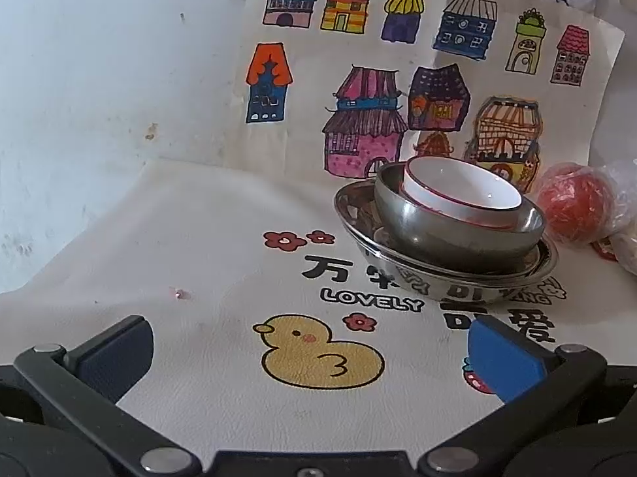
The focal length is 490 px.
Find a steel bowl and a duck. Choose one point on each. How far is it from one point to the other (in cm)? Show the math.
Steel bowl: pixel (455, 231), depth ≈ 29.1 cm
Duck: pixel (322, 353), depth ≈ 24.9 cm
Difference in the image plane ≈ 10.3 cm
Depth difference = 29.1 - 24.9 = 4.2 cm
Distance = sqrt(difference in the image plane^2 + depth difference^2) = sqrt(10.3^2 + 4.2^2) = 11.1 cm
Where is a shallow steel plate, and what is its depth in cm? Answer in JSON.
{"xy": [436, 275], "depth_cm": 28.0}
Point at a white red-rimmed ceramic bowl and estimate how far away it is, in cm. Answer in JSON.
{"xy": [462, 192], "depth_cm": 32.3}
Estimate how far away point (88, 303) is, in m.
0.252
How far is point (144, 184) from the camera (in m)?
0.429
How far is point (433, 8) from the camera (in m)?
0.417
